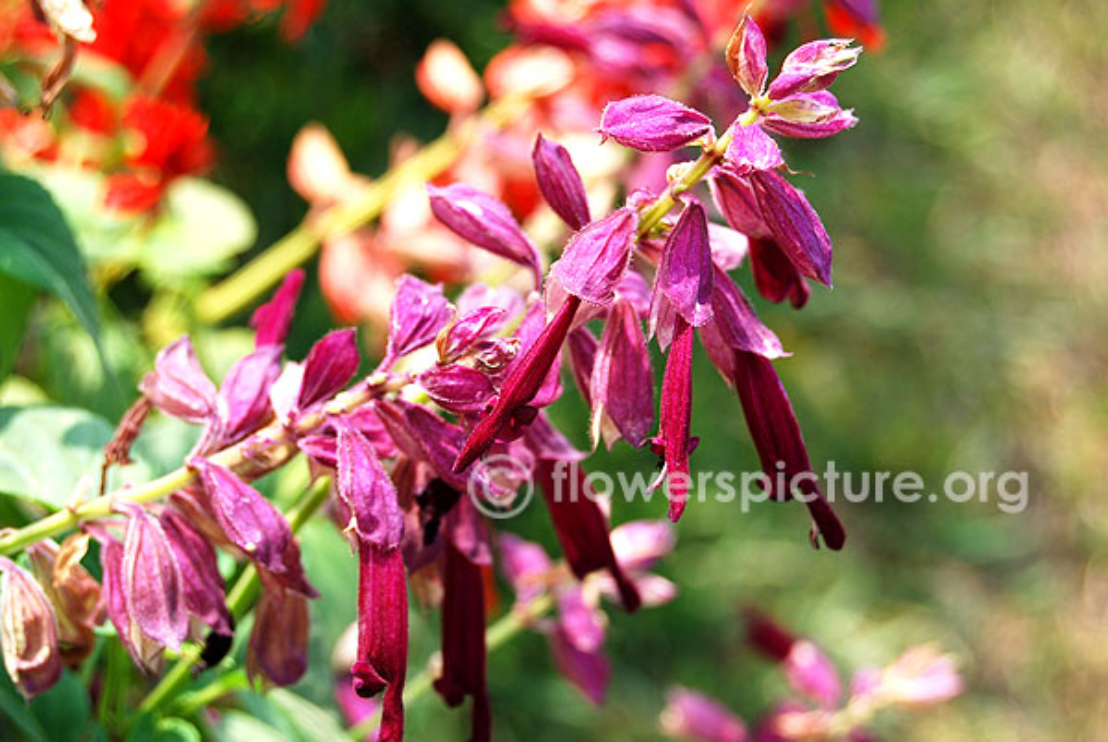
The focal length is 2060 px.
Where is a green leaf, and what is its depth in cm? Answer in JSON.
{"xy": [196, 233], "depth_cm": 39.0}
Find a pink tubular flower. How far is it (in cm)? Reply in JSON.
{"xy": [582, 525], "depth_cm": 23.8}
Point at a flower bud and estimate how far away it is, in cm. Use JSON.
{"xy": [484, 224], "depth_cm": 23.2}
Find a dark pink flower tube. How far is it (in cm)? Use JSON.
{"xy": [519, 384], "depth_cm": 20.7}
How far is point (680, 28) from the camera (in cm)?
36.6
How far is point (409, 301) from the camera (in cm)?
22.2
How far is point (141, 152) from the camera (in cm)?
37.0
